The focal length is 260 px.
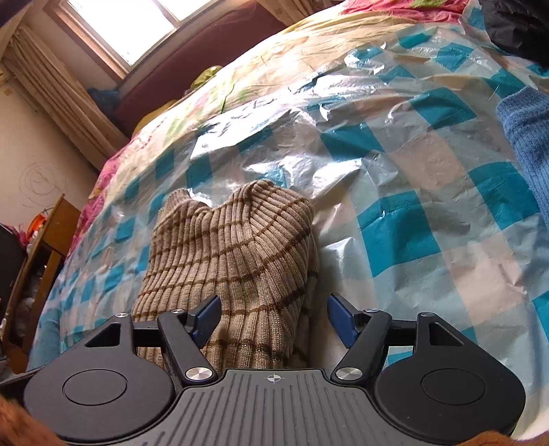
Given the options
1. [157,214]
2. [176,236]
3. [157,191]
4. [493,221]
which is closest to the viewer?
[493,221]

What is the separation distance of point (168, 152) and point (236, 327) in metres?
0.469

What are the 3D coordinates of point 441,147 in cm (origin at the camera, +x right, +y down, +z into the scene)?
(14.6, -8.0, 18.1)

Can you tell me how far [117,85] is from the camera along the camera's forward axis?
5.651 feet

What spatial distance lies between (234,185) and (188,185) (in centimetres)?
10.7

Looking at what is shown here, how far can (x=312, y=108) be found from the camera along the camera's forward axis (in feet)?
0.959

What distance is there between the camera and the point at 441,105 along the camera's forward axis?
0.197 meters

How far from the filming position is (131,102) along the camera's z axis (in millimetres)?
1775

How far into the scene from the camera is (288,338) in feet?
0.422

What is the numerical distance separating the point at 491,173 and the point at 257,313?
20.9 centimetres

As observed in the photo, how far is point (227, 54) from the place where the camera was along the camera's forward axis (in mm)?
1545

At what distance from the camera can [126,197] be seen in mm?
520

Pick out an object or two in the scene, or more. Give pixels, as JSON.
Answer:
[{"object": "wooden cabinet", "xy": [44, 241]}, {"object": "blue knit garment", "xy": [528, 144]}]

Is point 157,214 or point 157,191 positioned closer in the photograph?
point 157,214

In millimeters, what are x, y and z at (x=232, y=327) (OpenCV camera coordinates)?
(-25, 52, 140)

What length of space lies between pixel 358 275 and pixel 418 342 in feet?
0.345

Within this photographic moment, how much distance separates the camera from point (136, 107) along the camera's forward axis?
1.807 m

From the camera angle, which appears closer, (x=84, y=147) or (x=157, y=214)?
(x=157, y=214)
